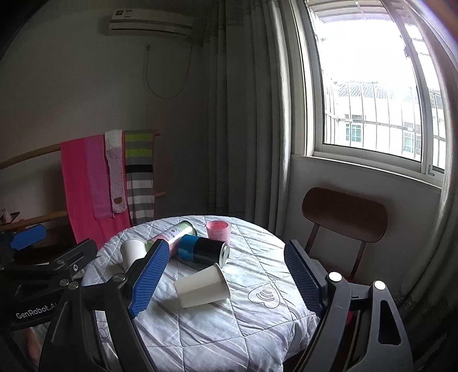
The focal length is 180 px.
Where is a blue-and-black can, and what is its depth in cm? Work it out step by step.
Position in the image: (203, 250)
Endpoints: (200, 263), (206, 237)
Size in pixels = √((206 - 200)² + (263 - 237)²) = 27 px
Real size ≈ 6.4 cm
Depth = focal length · real size / size in pixels = 180 · 6.4 / 27 = 42.7 cm
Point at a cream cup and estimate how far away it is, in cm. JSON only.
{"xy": [202, 286], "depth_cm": 26.8}
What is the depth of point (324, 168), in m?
0.81
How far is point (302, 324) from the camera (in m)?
0.24
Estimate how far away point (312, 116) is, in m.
0.87
